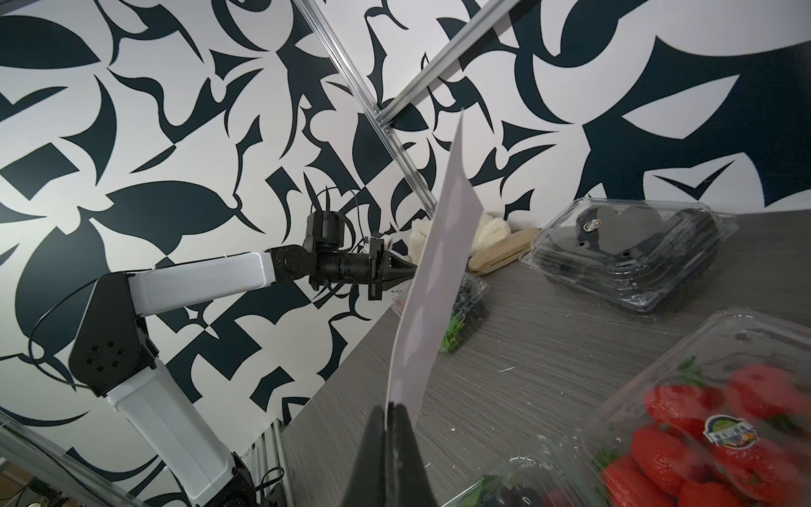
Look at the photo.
how far is the strawberry box at [699, 435] in front of gripper along the direction its pointing
Roughly is fine.
Answer: 3 inches.
To aim at the strawberry box at [699, 435], where should the TCP go, across and up or down? Roughly is fine.
Answer: Right 9 inches / down 5 inches.
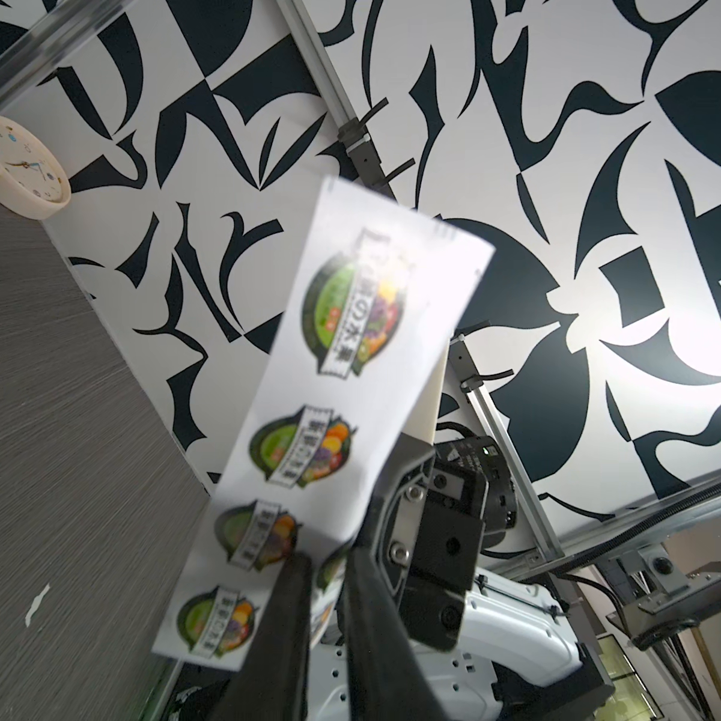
To aim at the white sticker sheet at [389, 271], where should the TCP go, across and up or down? Roughly is fine.
Answer: Right 0 inches / up 3 inches.
